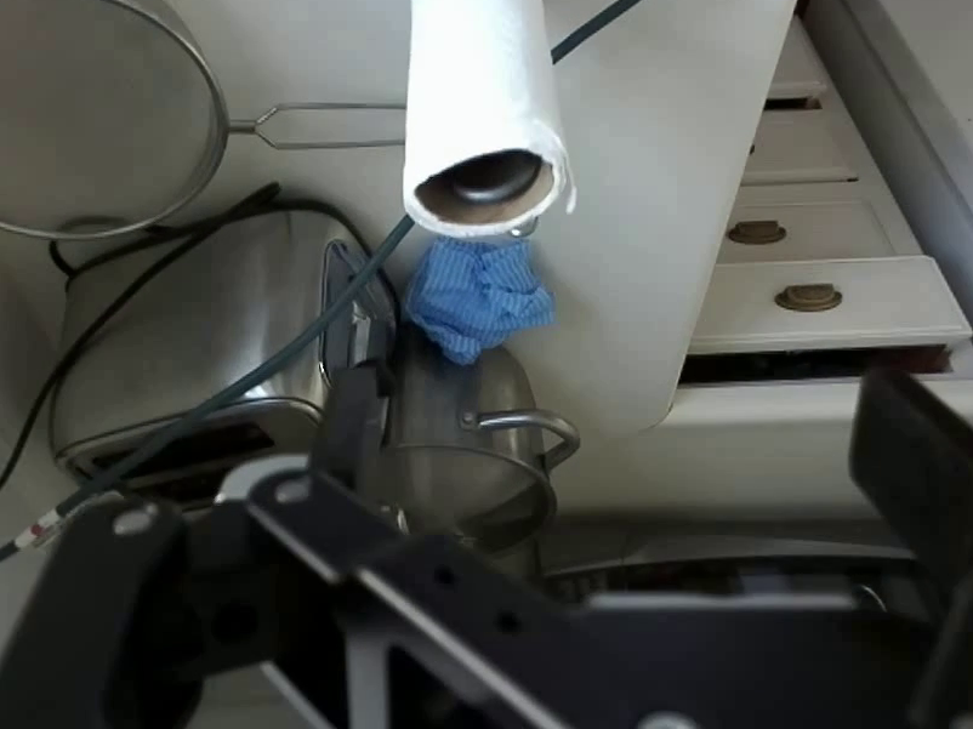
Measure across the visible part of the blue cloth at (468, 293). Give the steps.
Actual size ≈ 10.8 cm
Endpoints: (413, 321), (529, 263)
Size in the image = sqrt((529 - 413)^2 + (321 - 263)^2) = 130 px
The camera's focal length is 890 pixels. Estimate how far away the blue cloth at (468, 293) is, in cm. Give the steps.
Distance = focal length * actual size / size in the image = 890 * 10.8 / 130 = 73.9 cm
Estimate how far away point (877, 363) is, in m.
1.05
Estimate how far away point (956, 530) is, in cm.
12.8
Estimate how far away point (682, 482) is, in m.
1.05
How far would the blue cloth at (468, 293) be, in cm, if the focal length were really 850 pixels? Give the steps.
Distance = focal length * actual size / size in the image = 850 * 10.8 / 130 = 70.6 cm
